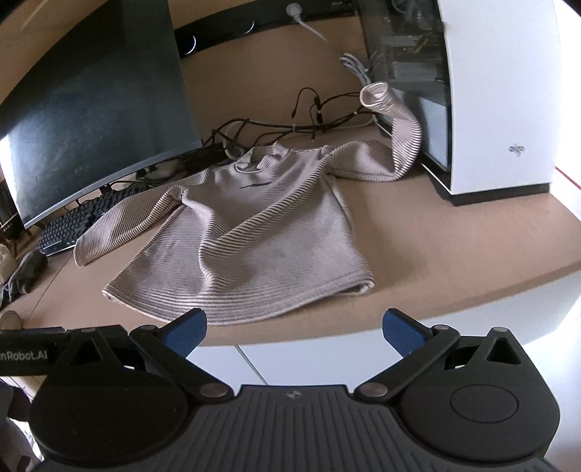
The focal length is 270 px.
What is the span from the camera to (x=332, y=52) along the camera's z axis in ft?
1.661

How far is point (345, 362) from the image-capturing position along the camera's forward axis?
25.6 cm

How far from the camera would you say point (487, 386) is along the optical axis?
4.9cm

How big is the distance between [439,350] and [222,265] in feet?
0.809

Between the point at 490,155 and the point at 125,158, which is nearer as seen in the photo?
the point at 490,155

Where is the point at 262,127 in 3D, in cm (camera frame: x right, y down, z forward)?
(-7.6, -29.0, 61.0)

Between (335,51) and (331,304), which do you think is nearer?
(331,304)

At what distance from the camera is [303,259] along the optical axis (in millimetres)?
277

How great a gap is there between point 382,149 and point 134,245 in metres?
0.443

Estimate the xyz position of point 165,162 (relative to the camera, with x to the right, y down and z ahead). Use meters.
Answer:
(-0.351, -0.232, 0.658)

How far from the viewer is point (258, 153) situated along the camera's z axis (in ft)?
1.767

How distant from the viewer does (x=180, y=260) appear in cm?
32.9

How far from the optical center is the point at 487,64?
18.0 cm

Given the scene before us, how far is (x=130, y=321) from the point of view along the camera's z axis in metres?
0.268

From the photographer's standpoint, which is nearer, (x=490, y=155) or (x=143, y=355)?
(x=143, y=355)

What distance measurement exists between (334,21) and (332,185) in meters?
0.443

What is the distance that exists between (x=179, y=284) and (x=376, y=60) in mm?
526
